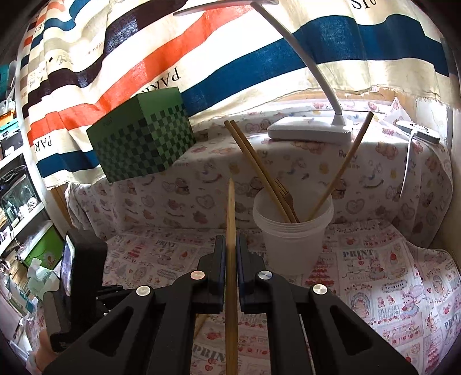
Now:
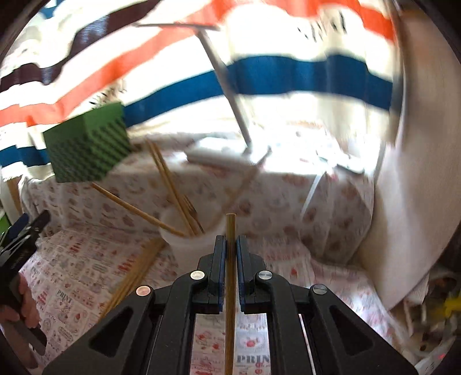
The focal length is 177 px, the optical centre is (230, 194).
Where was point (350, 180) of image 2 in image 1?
[432, 149]
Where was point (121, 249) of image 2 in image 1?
[193, 251]
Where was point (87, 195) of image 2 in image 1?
[147, 192]
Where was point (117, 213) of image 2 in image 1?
[186, 209]
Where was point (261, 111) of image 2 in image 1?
[348, 74]
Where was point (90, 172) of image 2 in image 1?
[151, 162]
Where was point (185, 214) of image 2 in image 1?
[279, 199]
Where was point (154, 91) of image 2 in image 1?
[214, 72]
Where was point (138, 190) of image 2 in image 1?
[214, 179]
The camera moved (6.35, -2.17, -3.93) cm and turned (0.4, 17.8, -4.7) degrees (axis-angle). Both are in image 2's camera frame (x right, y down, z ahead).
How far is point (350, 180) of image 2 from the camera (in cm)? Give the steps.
Match in image 1: (432, 149)
Lens distortion: too large to triangulate
Depth: about 26.6 cm
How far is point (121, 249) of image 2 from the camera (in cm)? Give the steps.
Match in image 1: (193, 251)
Lens distortion: too large to triangulate
Depth: about 30.8 cm
